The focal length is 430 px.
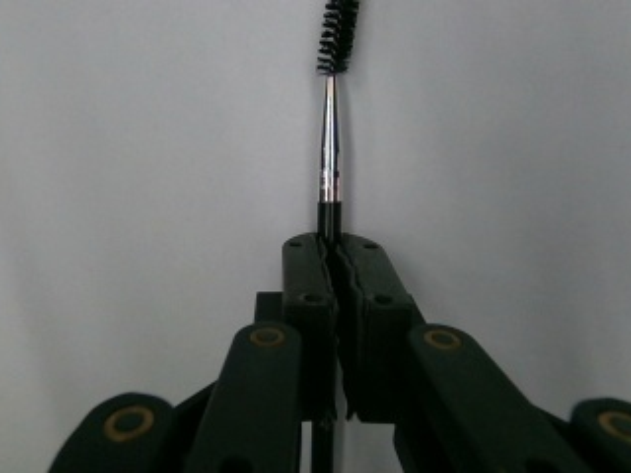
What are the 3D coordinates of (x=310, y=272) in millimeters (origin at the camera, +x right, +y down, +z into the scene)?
(-1, 7, 81)

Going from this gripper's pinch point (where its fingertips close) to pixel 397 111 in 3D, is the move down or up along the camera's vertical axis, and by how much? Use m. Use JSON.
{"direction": "up", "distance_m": 0.037}

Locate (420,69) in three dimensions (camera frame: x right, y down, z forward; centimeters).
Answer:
(2.6, -4.1, 10.7)

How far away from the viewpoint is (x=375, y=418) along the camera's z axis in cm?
7.4

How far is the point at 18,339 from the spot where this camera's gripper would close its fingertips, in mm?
86

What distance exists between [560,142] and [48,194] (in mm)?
132

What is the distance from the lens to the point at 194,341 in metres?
0.112

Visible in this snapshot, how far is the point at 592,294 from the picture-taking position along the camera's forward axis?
109 mm

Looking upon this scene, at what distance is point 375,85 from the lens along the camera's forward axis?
0.107 metres

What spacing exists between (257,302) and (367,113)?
55mm

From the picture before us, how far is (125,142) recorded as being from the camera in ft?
0.360

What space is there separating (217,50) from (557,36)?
83mm

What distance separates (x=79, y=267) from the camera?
0.112 metres

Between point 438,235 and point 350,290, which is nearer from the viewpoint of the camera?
point 350,290

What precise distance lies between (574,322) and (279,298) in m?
0.075

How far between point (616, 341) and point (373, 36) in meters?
0.095

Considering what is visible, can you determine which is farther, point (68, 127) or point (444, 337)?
point (68, 127)

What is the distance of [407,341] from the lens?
6.8 cm

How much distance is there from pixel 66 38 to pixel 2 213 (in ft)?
0.166

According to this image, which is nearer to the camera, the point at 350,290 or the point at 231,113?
the point at 350,290

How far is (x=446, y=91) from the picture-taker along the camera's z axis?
0.352 ft

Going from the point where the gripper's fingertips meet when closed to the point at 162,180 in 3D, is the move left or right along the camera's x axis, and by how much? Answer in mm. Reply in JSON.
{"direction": "left", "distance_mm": 41}

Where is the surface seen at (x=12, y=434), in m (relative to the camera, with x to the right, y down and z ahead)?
(-0.086, 0.056, 0.115)

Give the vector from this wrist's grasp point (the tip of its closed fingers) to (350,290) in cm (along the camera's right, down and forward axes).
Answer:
(0.5, 0.3, -3.4)

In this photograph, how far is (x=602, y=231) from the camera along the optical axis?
10.8 cm
